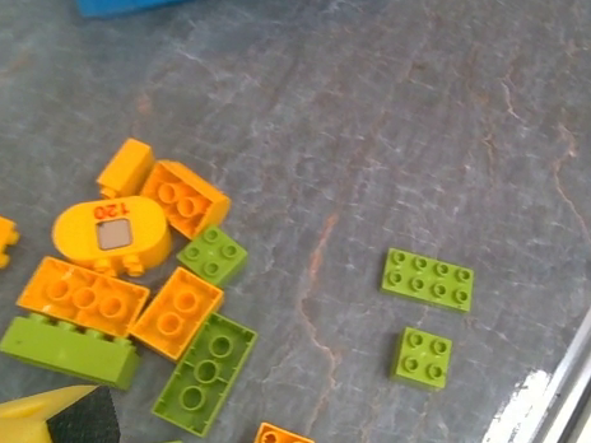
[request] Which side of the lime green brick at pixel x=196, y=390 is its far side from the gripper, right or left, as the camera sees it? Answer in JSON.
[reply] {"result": "left"}
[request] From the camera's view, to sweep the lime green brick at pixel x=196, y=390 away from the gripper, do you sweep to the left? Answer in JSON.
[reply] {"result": "yes"}
